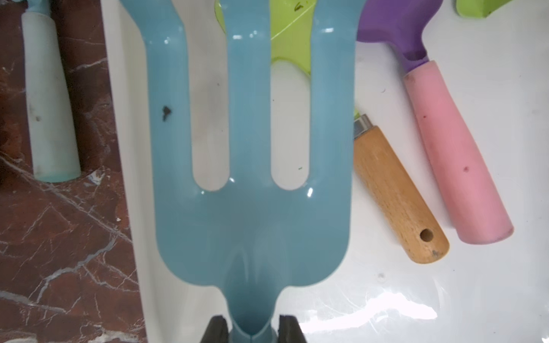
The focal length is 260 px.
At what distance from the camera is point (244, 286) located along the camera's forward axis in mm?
79

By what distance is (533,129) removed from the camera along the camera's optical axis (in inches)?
6.77

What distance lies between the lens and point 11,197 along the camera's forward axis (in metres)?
0.174

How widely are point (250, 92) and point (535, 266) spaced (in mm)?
213

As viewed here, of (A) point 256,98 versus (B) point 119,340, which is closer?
(A) point 256,98

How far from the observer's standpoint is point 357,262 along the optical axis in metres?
0.173

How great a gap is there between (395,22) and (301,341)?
17.1 centimetres

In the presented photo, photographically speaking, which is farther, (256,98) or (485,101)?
(485,101)

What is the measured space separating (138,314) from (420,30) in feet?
0.841

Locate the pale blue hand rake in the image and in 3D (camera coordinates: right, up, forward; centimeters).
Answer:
(248, 215), at (-0.8, -1.3, 8.0)

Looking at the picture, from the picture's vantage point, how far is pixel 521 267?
175 mm

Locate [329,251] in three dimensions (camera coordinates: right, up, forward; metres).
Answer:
(0.017, -0.024, 0.081)

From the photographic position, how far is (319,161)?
8.2 cm

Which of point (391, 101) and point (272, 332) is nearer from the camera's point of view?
point (272, 332)

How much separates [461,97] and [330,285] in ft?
0.460

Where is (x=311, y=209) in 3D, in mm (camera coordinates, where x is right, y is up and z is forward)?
(11, -11, 81)

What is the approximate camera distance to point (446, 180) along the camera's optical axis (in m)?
0.155

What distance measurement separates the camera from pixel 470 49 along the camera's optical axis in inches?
6.79
